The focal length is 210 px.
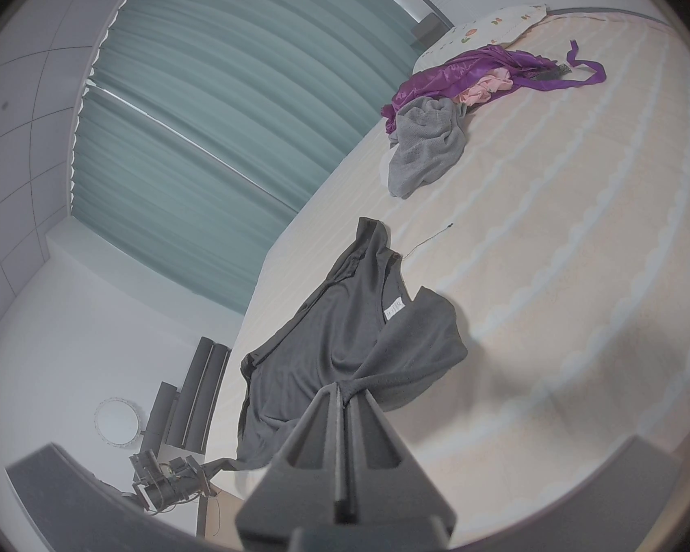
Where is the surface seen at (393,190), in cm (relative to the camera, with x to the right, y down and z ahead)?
(10.0, -17.6, 41.3)

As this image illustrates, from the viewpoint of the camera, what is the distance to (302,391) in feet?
1.090

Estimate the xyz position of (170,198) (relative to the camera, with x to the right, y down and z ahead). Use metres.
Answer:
(-1.576, -0.710, 1.488)

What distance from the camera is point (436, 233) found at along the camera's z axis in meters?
0.292

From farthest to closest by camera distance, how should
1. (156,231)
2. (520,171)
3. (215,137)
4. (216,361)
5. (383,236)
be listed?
(216,361)
(156,231)
(215,137)
(383,236)
(520,171)

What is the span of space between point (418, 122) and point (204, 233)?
209.8 cm

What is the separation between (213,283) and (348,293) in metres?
2.381

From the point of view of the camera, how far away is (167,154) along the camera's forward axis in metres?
1.232

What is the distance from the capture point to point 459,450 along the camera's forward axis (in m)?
0.132

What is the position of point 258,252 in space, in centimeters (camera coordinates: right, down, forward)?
(-86.3, -23.5, 199.8)

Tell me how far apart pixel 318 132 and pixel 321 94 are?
277 millimetres

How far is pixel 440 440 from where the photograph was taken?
14.9cm

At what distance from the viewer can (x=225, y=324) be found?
7.651ft

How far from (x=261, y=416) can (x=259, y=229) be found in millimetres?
1728

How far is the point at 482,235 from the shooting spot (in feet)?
0.746

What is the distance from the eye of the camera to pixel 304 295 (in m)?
0.552

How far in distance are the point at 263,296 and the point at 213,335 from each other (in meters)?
1.756

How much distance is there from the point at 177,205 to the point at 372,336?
214.9cm

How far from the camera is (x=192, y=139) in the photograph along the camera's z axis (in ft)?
3.945

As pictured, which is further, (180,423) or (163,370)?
(163,370)

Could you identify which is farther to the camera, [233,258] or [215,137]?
[233,258]

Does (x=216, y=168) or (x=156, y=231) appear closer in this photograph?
(x=216, y=168)

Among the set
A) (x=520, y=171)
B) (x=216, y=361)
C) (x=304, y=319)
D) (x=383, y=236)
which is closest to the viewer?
(x=520, y=171)
